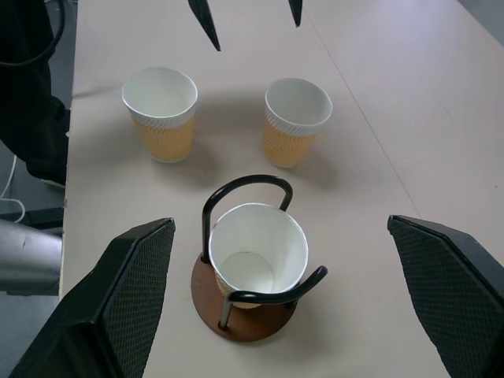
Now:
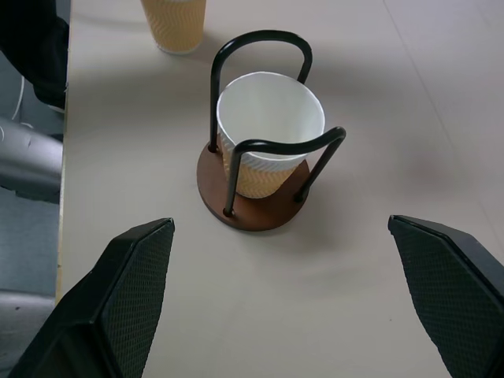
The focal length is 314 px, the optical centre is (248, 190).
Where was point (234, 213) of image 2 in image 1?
[229, 325]
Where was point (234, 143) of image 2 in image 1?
[226, 281]
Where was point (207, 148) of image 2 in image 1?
[200, 259]
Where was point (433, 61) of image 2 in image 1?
[403, 150]
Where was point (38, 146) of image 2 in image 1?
[35, 244]
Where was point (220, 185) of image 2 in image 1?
[214, 296]
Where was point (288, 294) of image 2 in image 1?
out of view
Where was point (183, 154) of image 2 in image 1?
[177, 265]
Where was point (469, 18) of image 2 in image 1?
[429, 107]
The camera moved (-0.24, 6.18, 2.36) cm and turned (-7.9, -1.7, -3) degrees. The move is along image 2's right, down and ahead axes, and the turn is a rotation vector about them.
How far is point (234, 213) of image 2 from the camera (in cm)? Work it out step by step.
Same point in image 1: (229, 325)
Lens distortion: small
With the camera's turn undone = (229, 325) rotated by (7.9, 1.7, 3) degrees = (233, 275)
Parallax in y = 275 - 213 = 62 px
Pixels from centre = 275 - 190 = 85 px
Depth = (focal length * move down - pixels from centre * move ahead) / parallax = (314 * 6.18 - 85 * 2.36) / 62 = (1940.52 - 200.6) / 62 = 1739.92 / 62 = 28.1 cm
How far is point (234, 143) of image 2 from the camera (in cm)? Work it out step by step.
Same point in image 1: (226, 281)
Lens distortion: small
With the camera's turn undone = (226, 281) rotated by (7.9, 1.7, 3) degrees = (232, 235)
Parallax in y = 235 - 143 = 92 px
Pixels from centre = 235 - 190 = 45 px
Depth = (focal length * move down - pixels from centre * move ahead) / parallax = (314 * 6.18 - 45 * 2.36) / 92 = (1940.52 - 106.2) / 92 = 1834.32 / 92 = 19.9 cm
